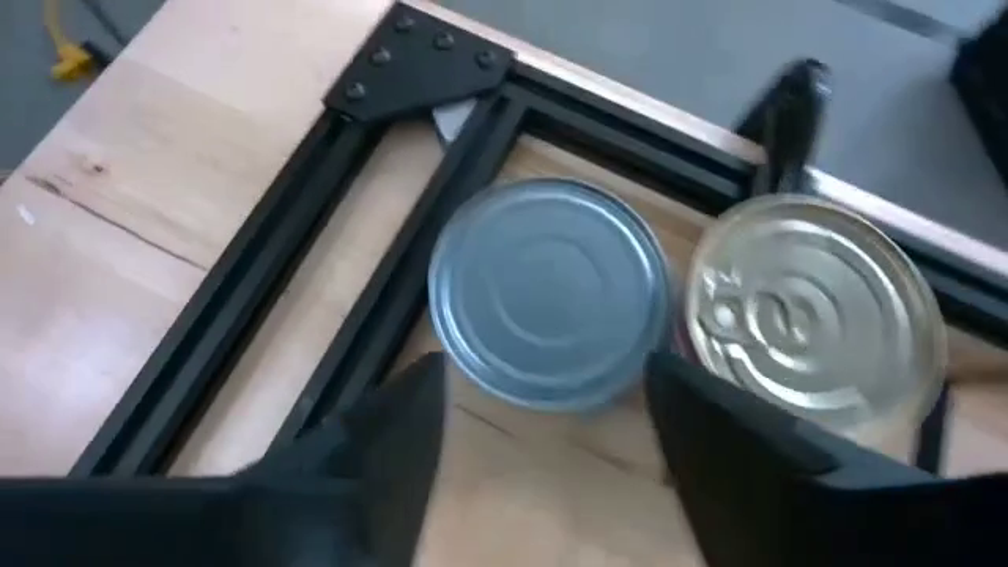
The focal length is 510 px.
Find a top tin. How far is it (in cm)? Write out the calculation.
Pixel: (552, 281)
Opposite edges: (433, 324), (667, 266)
Apparent size = √((667 − 433)² + (324 − 266)²) = 241 px
Real size ≈ 8.7 cm
Distance from the camera = focal length × real size ÷ apparent size = 510 × 8.7 ÷ 241 = 18.4 cm
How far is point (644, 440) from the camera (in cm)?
19.9
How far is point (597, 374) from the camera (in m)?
0.176
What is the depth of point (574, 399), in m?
0.173
